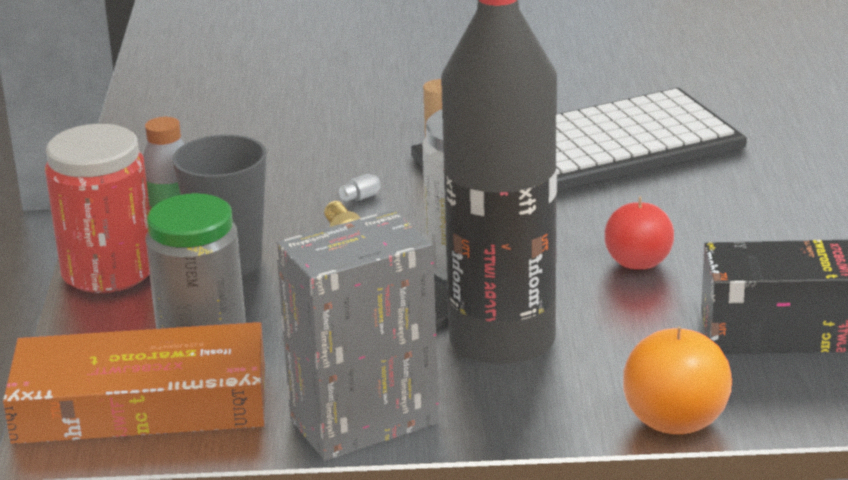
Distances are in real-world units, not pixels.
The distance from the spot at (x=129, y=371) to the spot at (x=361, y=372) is 0.19 m.
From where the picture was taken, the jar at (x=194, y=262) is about 1.43 m away.
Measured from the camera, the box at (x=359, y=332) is 1.30 m away.
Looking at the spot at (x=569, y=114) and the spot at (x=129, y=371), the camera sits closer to the spot at (x=129, y=371).
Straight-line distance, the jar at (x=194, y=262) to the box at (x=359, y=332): 0.19 m.
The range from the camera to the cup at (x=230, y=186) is 1.53 m.
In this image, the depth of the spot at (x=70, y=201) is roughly 1.52 m.
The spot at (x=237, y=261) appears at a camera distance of 1.46 m.
